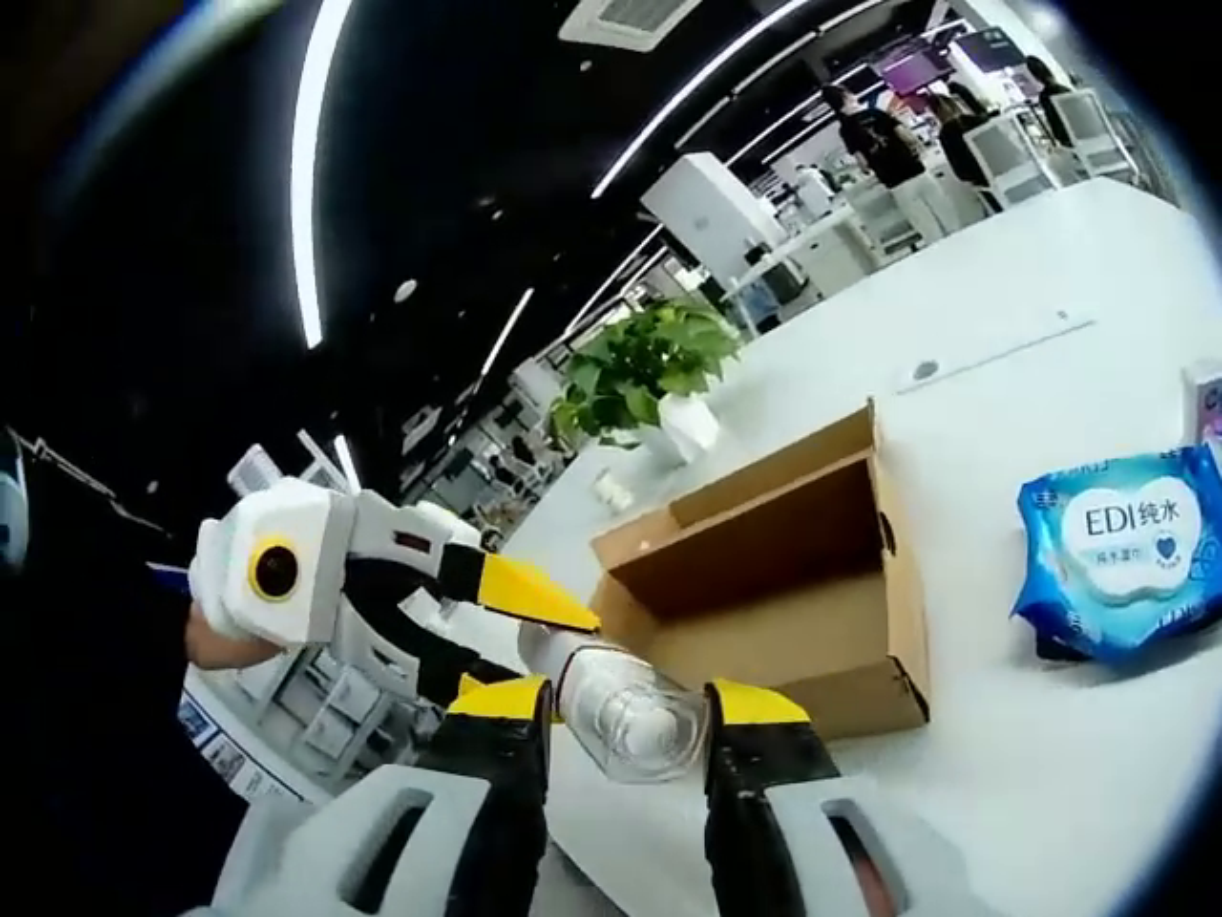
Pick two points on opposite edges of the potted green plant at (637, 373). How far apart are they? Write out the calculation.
Actual size ≈ 23.3 cm
Opposite edges: (574, 357), (705, 391)
Size in pixels = √((705 - 574)² + (391 - 357)²) = 135 px
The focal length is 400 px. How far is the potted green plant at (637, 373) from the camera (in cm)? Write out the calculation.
Distance from the camera = focal length × actual size / size in pixels = 400 × 23.3 / 135 = 69.0 cm
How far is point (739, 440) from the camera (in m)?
0.662
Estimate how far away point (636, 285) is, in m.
5.443
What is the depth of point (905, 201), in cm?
158.3
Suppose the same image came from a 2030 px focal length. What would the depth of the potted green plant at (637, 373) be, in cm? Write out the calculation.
Distance from the camera = focal length × actual size / size in pixels = 2030 × 23.3 / 135 = 350.4 cm
